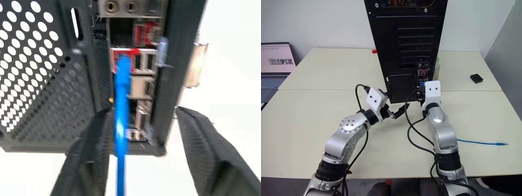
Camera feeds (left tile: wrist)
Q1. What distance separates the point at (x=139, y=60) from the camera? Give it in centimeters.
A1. roughly 12.2 cm

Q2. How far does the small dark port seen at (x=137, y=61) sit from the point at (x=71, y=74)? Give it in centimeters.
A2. roughly 5.4 cm

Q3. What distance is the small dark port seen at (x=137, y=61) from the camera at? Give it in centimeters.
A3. roughly 12.3 cm

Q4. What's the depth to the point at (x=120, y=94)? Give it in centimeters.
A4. roughly 9.7 cm

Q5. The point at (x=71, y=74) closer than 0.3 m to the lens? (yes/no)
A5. yes

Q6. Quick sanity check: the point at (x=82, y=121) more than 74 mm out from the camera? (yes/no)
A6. yes

